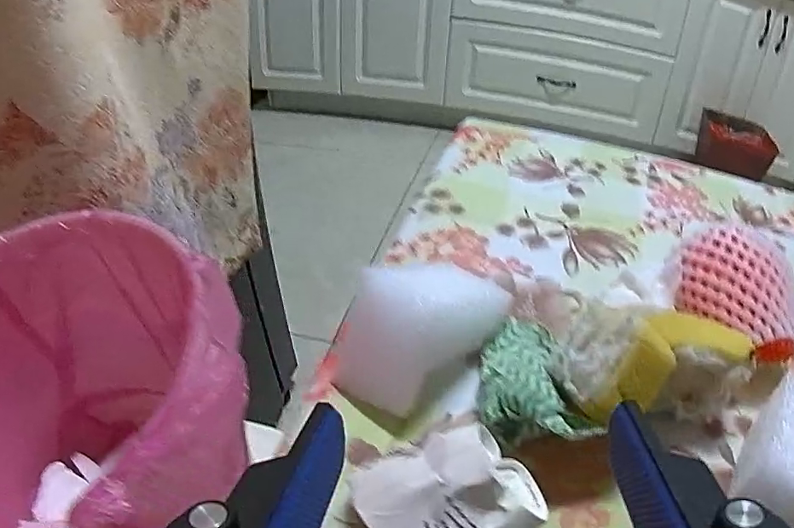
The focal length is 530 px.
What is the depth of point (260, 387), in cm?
80.5
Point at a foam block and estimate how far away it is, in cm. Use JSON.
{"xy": [415, 319], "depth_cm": 25.6}
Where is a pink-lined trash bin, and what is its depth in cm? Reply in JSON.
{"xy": [84, 331], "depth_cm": 29.8}
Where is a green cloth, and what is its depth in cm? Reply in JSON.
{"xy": [524, 404], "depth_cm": 24.6}
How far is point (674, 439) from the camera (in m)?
0.271
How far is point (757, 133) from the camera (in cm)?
150.8
